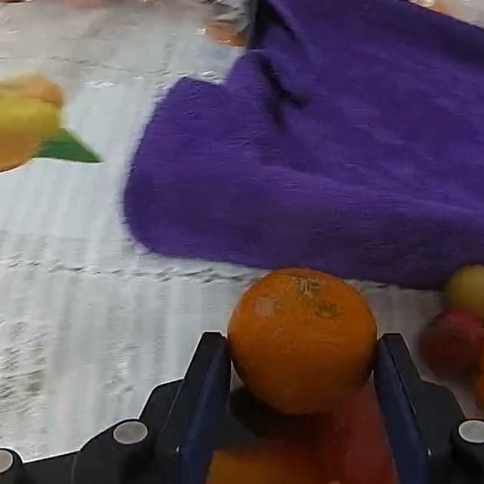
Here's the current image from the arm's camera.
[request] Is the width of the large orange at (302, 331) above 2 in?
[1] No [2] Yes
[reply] 1
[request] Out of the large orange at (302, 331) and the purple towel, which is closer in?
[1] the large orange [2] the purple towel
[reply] 1
